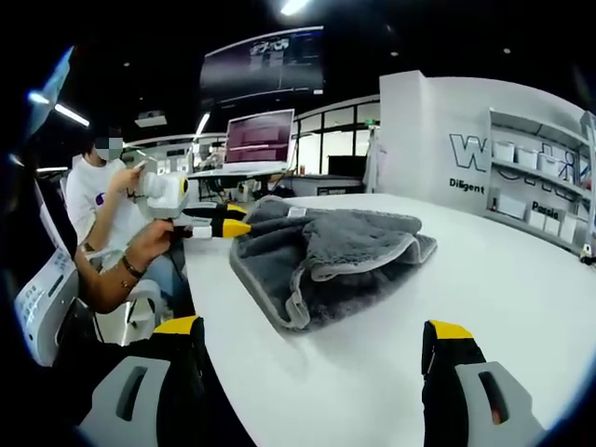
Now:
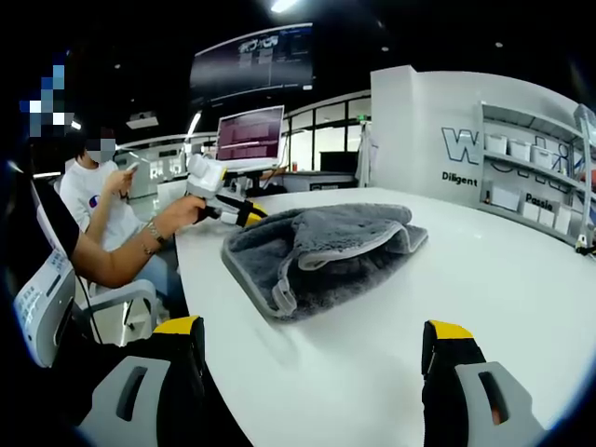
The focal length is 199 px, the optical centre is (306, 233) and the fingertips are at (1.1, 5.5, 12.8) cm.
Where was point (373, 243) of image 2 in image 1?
[387, 257]
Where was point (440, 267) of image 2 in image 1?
[447, 277]
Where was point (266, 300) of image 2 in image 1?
[277, 310]
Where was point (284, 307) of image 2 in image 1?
[297, 320]
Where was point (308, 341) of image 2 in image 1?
[319, 352]
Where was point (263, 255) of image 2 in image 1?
[272, 263]
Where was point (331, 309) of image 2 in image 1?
[343, 321]
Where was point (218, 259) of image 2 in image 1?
[227, 264]
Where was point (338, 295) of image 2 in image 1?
[350, 307]
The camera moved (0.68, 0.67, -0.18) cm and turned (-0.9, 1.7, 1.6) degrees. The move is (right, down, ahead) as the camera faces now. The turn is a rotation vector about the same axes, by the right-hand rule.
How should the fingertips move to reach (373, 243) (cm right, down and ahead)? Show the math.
In image 1: (387, 257)
Lens distortion: small
Without the rotation = (387, 257) rotated by (0.9, -1.7, -1.6) degrees = (381, 251)
Shift in x = 381 − 373 = 8 px, too small to triangulate
Depth by eye ≈ 17.3 cm
Right of the camera ≈ 6.0 cm
Down from the camera ≈ 0.9 cm
From the fingertips = (right, down, depth) − fingertips = (6.0, 0.9, 17.3) − (1.1, 5.5, 12.8) = (4.9, -4.6, 4.5) cm
Between the fingers? no
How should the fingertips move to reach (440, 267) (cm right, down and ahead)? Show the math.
In image 1: (447, 277)
Lens distortion: too large to triangulate
Depth by eye ≈ 24.3 cm
Right of the camera ≈ 19.7 cm
Down from the camera ≈ 5.1 cm
From the fingertips = (right, down, depth) − fingertips = (19.7, 5.1, 24.3) − (1.1, 5.5, 12.8) = (18.6, -0.4, 11.5) cm
Between the fingers? no
